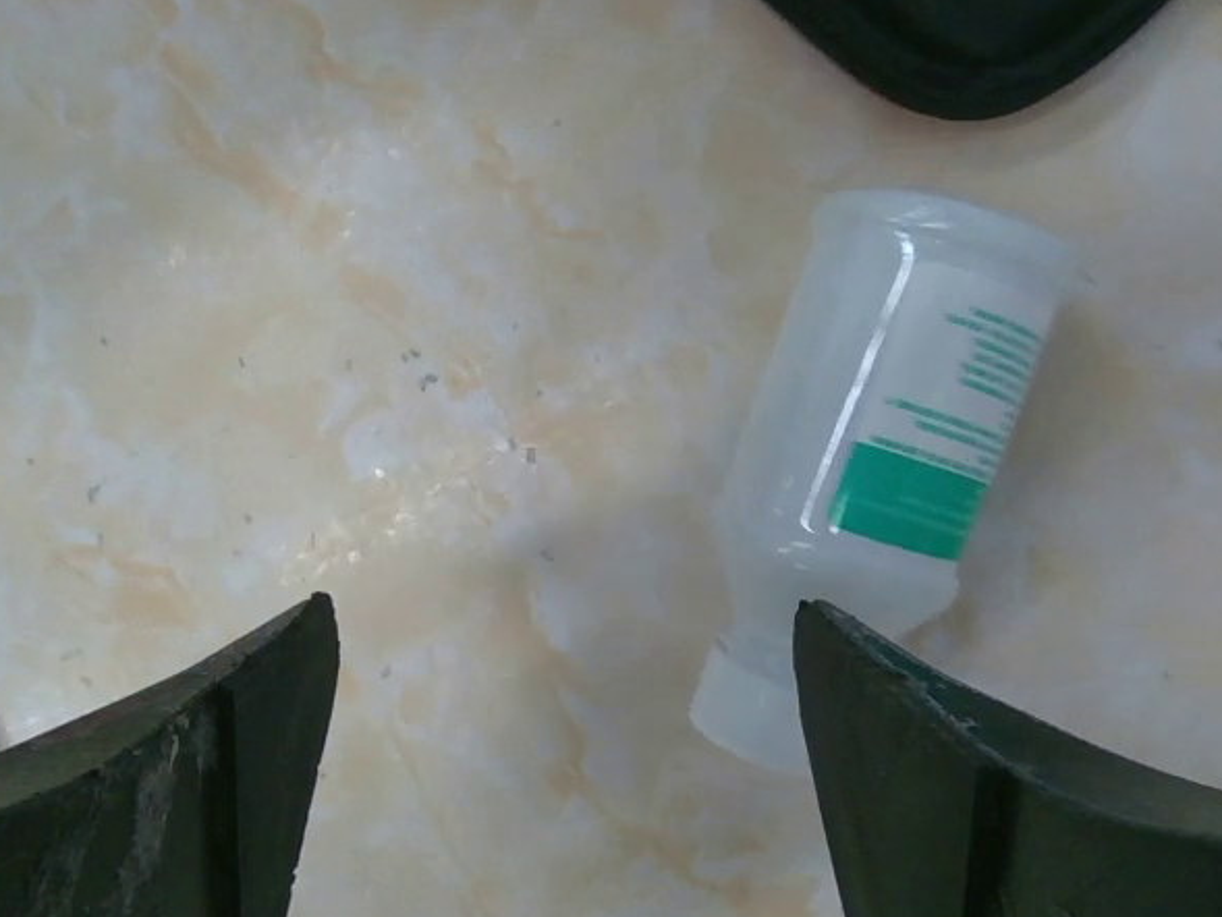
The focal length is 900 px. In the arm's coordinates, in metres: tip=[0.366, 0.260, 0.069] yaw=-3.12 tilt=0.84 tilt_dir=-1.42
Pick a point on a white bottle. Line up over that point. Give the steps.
White bottle: pixel (886, 440)
Where the gripper would land: (598, 583)
Gap right in the picture ≈ 0.051 m
Gap up in the picture ≈ 0.031 m
Picture right, in the arm's axes = (cos(yaw), sin(yaw)) = (cos(-3.12), sin(-3.12)) = (-1.000, -0.022)
Picture up, in the arm's axes = (-sin(yaw), cos(yaw)) = (0.022, -1.000)
Move = gap right × picture right + gap up × picture up = 0.051 × (-1.000, -0.022) + 0.031 × (0.022, -1.000) = (-0.050, -0.032) m
Goal = tip + move = (0.366, 0.260) + (-0.050, -0.032) = (0.316, 0.228) m
Distance to move = √((-0.050)² + (-0.032)²) = 0.059 m
Lined up already (within 0.02 m)? 0.059 ≥ 0.02, so no
